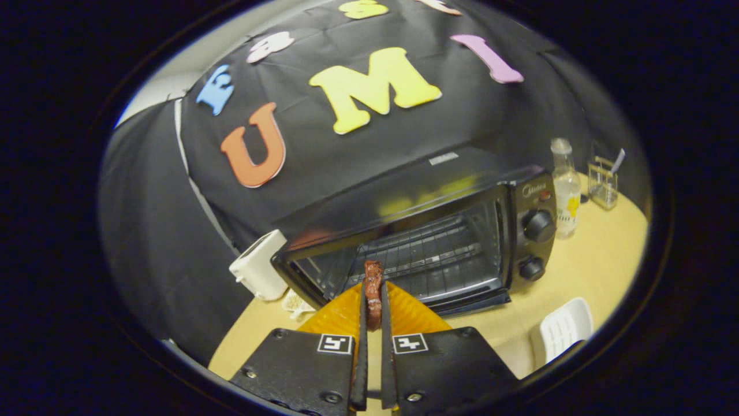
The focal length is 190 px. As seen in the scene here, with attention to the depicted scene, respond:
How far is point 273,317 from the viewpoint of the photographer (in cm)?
38.1

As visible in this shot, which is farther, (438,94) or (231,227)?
(231,227)

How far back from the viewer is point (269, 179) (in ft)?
2.011

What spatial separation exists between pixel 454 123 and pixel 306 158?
487 millimetres

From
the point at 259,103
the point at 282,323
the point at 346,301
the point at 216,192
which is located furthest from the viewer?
the point at 216,192

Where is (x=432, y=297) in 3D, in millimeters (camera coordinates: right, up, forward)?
(94, -150, 244)

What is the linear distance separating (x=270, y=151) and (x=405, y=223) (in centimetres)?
62.2

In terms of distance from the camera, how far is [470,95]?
40.6 cm

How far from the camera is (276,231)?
61.2 centimetres

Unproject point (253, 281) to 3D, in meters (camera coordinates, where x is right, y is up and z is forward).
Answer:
(-0.352, -0.237, 0.438)

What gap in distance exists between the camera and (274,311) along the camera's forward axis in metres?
0.410

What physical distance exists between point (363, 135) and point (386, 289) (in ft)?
1.674

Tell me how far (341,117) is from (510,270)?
23.40 inches

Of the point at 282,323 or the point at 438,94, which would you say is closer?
the point at 282,323

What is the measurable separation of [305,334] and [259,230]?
0.801 meters

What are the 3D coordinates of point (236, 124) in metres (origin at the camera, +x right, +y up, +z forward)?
(-0.559, 0.409, 0.531)

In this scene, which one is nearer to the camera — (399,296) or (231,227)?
(399,296)

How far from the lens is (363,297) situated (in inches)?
4.62

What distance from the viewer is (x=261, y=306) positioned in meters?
0.455

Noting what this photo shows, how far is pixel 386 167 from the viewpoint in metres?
0.551

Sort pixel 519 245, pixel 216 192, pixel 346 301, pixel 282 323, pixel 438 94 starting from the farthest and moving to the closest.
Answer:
pixel 216 192 → pixel 438 94 → pixel 282 323 → pixel 519 245 → pixel 346 301

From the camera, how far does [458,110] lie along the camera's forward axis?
0.440 meters

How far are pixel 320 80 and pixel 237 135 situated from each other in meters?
0.417
